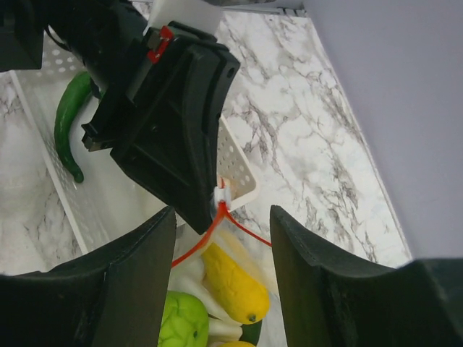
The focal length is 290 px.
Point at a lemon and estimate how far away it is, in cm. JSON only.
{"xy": [243, 298], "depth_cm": 26.4}
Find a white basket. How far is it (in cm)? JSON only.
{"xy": [105, 206], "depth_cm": 37.0}
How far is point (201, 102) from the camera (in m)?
0.178
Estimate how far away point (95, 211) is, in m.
0.364
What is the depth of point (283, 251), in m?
0.102
